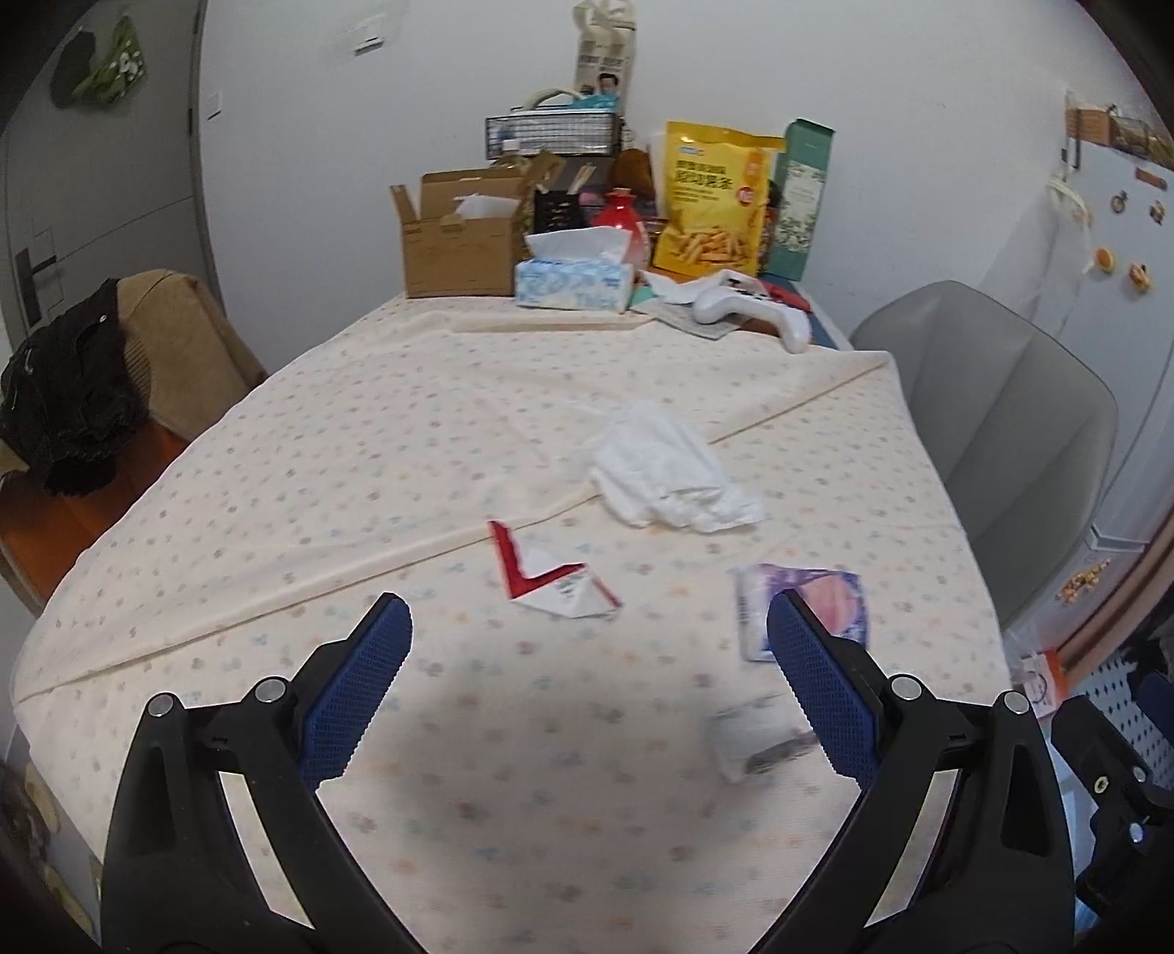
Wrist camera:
Straight-line distance, the yellow snack bag at pixel [712, 205] to the green carton at pixel [799, 197]: 24.4 centimetres.
The distance separating the white controller at pixel [742, 304] and the crumpled white tissue at pixel [672, 478] is roughly 36.9 centimetres.
In the real scene, the red-and-white torn wrapper at pixel [551, 577] and the small grey-white scrap at pixel [756, 738] are separated by 13.7 centimetres, point to point.
A grasp on the crumpled white tissue at pixel [672, 478] requires a jaw opening of about 9.2 centimetres.
The straight-line distance between the blue-and-pink packet at pixel [836, 602] and the cardboard box at pixel [459, 235] is 58.2 centimetres.
Measured from the camera, the farther of the red-and-white torn wrapper at pixel [551, 577] and the cardboard box at pixel [459, 235] is the cardboard box.
